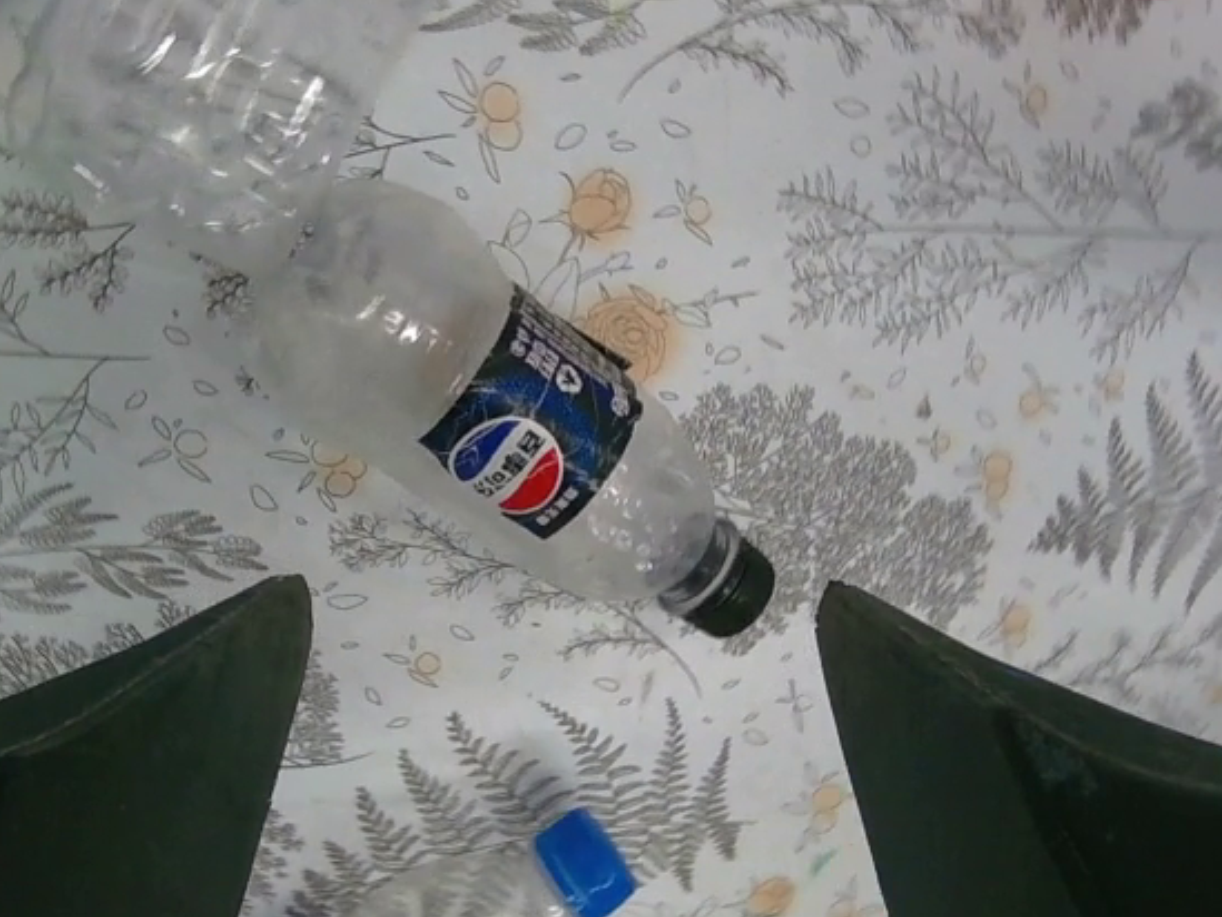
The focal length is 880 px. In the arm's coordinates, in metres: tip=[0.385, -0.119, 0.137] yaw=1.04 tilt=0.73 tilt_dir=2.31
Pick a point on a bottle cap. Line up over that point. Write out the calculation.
Bottle cap: pixel (731, 610)
Going straight down, the gripper lands at: (500, 524)
Offset right in the image ≈ 0.067 m
Offset up in the image ≈ -0.031 m
Image right, in the arm's axes = (cos(yaw), sin(yaw)) = (cos(1.04), sin(1.04)) = (0.506, 0.862)
Image up, in the arm's axes = (-sin(yaw), cos(yaw)) = (-0.862, 0.506)
Move = offset right · image right + offset up · image up = 0.067 · (0.506, 0.862) + (-0.031) · (-0.862, 0.506) = (0.061, 0.042) m
New position = tip + move = (0.385, -0.119) + (0.061, 0.042) = (0.446, -0.077) m
Length of the move = √(0.061² + 0.042²) = 0.074 m
Lined up before moving (within 0.02 m)? 0.074 ≥ 0.02, so no
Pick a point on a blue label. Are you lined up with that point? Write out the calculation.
Blue label: pixel (537, 432)
Going straight down, the gripper lands at: (500, 524)
Offset right in the image ≈ 0.007 m
Offset up in the image ≈ 0.022 m
Image right, in the arm's axes = (cos(yaw), sin(yaw)) = (cos(1.04), sin(1.04)) = (0.506, 0.862)
Image up, in the arm's axes = (-sin(yaw), cos(yaw)) = (-0.862, 0.506)
Move = offset right · image right + offset up · image up = 0.007 · (0.506, 0.862) + 0.022 · (-0.862, 0.506) = (-0.015, 0.017) m
New position = tip + move = (0.385, -0.119) + (-0.015, 0.017) = (0.370, -0.102) m
Length of the move = √((-0.015)² + 0.017²) = 0.023 m
Lined up (within 0.02 m)? 0.023 ≥ 0.02, so no
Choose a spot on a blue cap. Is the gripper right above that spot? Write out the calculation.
Blue cap: pixel (582, 862)
Going straight down, the gripper lands at: (500, 524)
Offset right in the image ≈ 0.024 m
Offset up in the image ≈ -0.103 m
Image right, in the arm's axes = (cos(yaw), sin(yaw)) = (cos(1.04), sin(1.04)) = (0.506, 0.862)
Image up, in the arm's axes = (-sin(yaw), cos(yaw)) = (-0.862, 0.506)
Move = offset right · image right + offset up · image up = 0.024 · (0.506, 0.862) + (-0.103) · (-0.862, 0.506) = (0.101, -0.031) m
New position = tip + move = (0.385, -0.119) + (0.101, -0.031) = (0.486, -0.150) m
Length of the move = √(0.101² + (-0.031)²) = 0.106 m
Lined up (within 0.02 m)? 0.106 ≥ 0.02, so no
